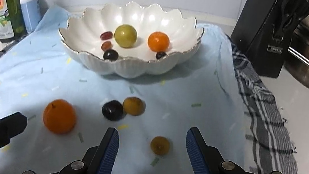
Q: For a 1 centimetre opening, is the small yellow plum at column 160, row 145 narrow enough?
A: no
Q: What's the depth of the small yellow plum at column 160, row 145 in this frame? (Unit: cm)
A: 18.8 centimetres
